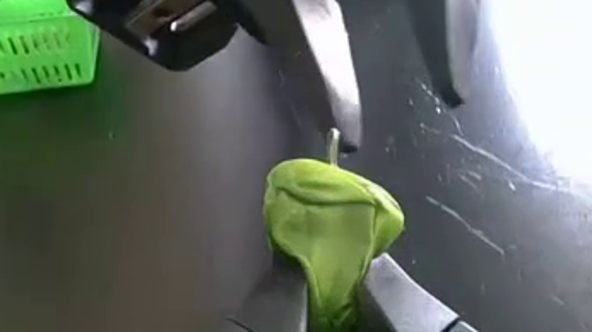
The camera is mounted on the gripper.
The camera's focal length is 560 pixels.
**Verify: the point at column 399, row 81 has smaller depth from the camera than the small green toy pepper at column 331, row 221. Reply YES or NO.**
NO

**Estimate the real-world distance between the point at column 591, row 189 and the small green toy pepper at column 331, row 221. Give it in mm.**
Around 255 millimetres, point to point.

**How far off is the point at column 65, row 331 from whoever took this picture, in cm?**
The depth is 23.9 centimetres.

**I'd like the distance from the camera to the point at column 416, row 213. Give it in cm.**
29.1 centimetres or so.

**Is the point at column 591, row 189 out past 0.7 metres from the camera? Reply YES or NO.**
NO

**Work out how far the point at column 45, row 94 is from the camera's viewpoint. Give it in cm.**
I'd say 41.0 centimetres.

